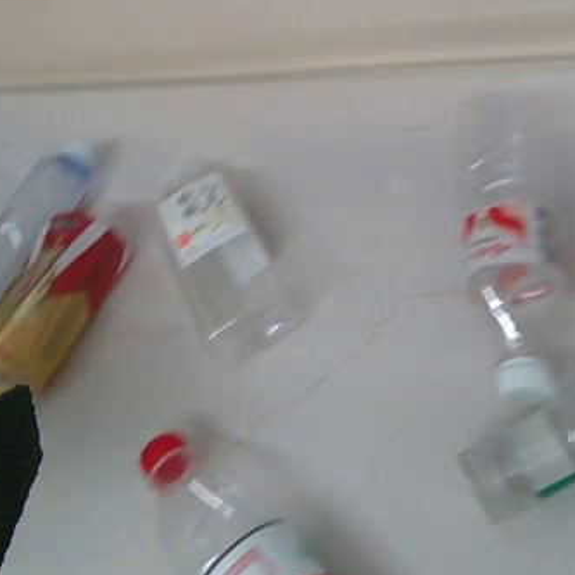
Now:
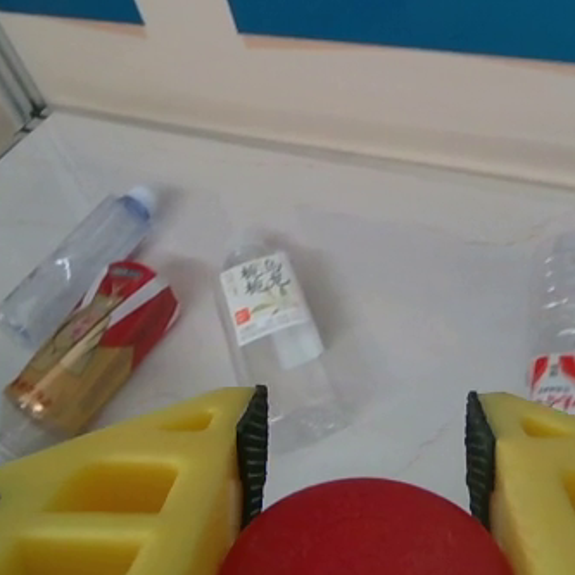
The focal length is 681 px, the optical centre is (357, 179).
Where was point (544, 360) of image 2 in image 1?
[473, 216]
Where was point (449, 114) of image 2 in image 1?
[362, 10]
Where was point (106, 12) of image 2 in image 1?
out of view
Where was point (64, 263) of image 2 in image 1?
[8, 228]
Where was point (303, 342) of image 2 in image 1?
[251, 254]
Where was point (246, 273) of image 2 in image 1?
[182, 199]
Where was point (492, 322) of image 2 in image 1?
[431, 199]
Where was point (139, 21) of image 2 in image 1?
out of view
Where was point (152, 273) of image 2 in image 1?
[91, 218]
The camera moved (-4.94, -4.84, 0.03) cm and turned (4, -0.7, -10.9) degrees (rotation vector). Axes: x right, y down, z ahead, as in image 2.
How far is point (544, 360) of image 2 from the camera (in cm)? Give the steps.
In image 1: (473, 216)
Lens distortion: small
Corrected for the turn = (473, 216) rotated by (-4, 0.7, 10.9) degrees = (469, 286)
Shift in x = 469 - 544 = -75 px
Pixels from centre = 469 - 357 = 112 px
Depth = (focal length * move right - pixels from centre * move ahead) / shift = (681 * (-4.94) - 112 * 0.03) / (-75) = (-3364.14 - 3.36) / (-75) = -3367.5 / (-75) = 44.9 cm
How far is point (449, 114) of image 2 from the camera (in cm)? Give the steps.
In image 1: (362, 10)
Lens distortion: small
Corrected for the turn = (362, 10) rotated by (-4, 0.7, 10.9) degrees = (397, 64)
Shift in x = 397 - 449 = -52 px
Pixels from centre = 397 - 357 = 40 px
Depth = (focal length * move right - pixels from centre * move ahead) / shift = (681 * (-4.94) - 40 * 0.03) / (-52) = (-3364.14 - 1.2) / (-52) = -3365.34 / (-52) = 64.7 cm
